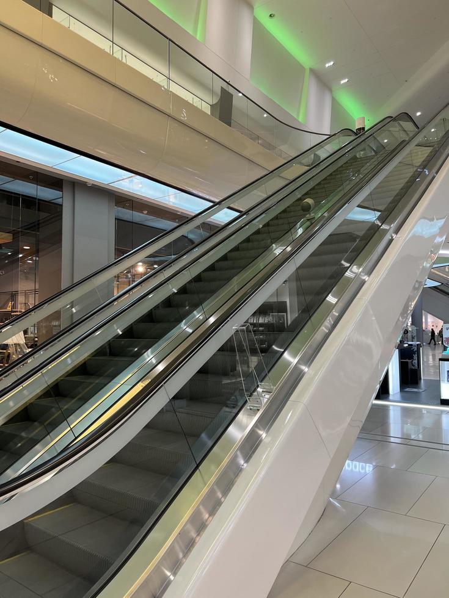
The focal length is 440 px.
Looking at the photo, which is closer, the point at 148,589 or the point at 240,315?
the point at 148,589

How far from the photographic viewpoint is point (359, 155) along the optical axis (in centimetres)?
687

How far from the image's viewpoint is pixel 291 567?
3.05 metres

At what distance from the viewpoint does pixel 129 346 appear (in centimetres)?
382

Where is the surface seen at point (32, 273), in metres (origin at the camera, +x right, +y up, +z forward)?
(-3.33, 0.44, 7.71)

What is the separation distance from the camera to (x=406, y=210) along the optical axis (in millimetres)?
5082

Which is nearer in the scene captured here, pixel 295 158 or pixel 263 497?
pixel 263 497

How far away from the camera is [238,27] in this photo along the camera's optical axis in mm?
10734

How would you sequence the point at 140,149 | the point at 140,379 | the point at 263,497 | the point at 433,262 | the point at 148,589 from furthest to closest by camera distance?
the point at 140,149
the point at 433,262
the point at 140,379
the point at 263,497
the point at 148,589

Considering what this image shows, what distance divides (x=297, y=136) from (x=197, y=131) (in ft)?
14.9

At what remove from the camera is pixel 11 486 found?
163 cm

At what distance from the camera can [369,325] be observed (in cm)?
359

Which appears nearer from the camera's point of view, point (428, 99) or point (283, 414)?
point (283, 414)

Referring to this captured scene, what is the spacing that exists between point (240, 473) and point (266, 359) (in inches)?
34.3

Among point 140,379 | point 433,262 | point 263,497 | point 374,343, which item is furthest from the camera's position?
point 433,262

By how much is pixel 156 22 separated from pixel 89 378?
835cm

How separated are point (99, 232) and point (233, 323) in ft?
19.6

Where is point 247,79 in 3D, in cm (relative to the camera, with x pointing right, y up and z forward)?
(58, 552, 1113)

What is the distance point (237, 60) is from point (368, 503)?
1021cm

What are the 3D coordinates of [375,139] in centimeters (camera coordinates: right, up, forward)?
(249, 262, 729)

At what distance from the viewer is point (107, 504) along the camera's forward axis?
81.2 inches

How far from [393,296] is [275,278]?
126cm

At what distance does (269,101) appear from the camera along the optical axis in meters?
12.2
